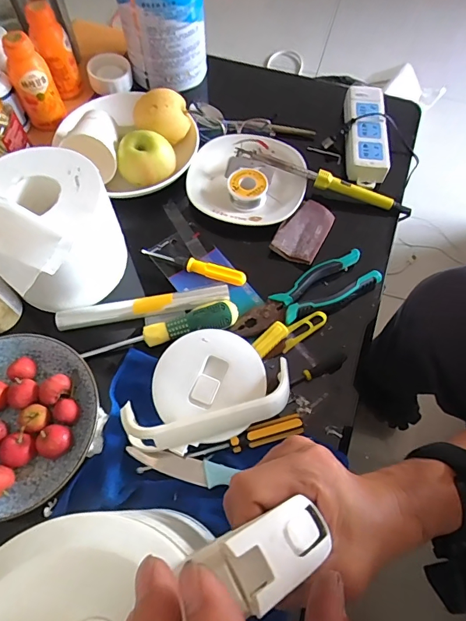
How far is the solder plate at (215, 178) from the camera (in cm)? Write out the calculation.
Edges: (185, 181), (307, 181)
True span ≈ 17.2 cm
Span in pixels = 307 - 185 = 122 px
Focal length ≈ 410 px
Distance from the camera = focal length · true span / span in pixels = 410 · 17.2 / 122 = 57.8 cm
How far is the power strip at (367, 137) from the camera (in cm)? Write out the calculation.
Edges: (365, 85), (368, 187)
True span ≈ 15.2 cm
Span in pixels = √((368 - 365)² + (187 - 85)²) = 102 px
Distance from the camera = focal length · true span / span in pixels = 410 · 15.2 / 102 = 61.1 cm
